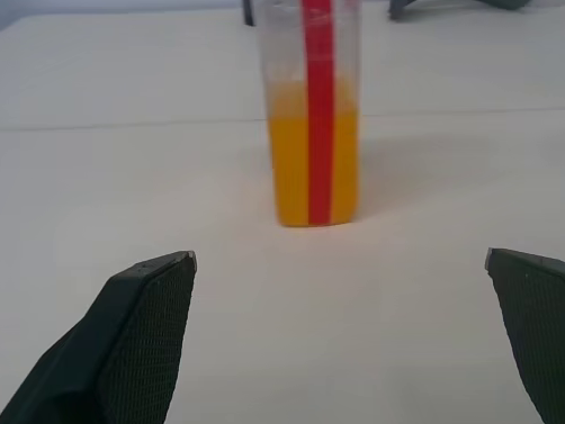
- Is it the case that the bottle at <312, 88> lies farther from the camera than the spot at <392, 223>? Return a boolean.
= False
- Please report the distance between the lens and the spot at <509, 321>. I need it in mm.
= 92
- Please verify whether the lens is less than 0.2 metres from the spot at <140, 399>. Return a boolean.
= True
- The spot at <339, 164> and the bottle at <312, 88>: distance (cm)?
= 3.8
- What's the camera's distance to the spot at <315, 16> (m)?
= 0.169
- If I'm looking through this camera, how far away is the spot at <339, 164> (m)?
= 0.204
